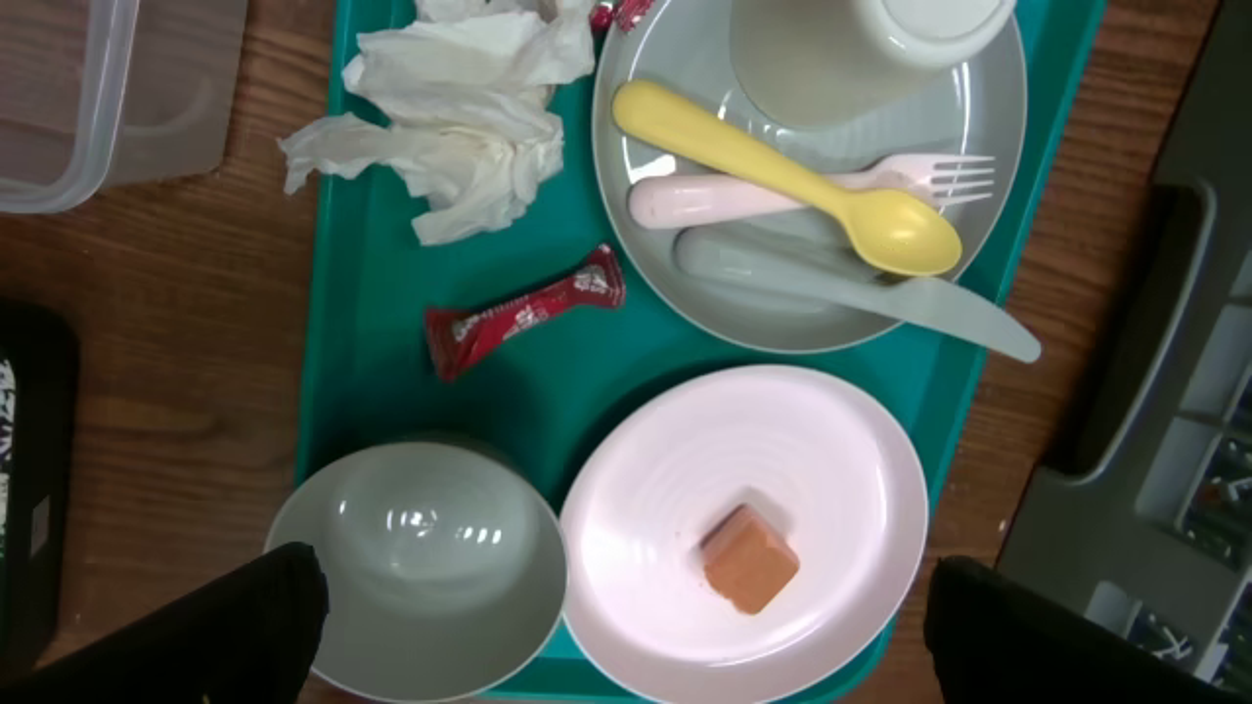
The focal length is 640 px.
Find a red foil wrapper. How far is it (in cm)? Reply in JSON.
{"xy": [462, 333], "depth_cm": 25.3}
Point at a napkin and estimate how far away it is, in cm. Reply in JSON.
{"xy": [458, 75], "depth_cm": 20.9}
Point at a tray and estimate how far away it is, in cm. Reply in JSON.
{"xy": [562, 382], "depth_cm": 28.9}
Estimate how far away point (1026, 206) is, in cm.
28.5
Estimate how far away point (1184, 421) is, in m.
0.279
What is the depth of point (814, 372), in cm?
28.8
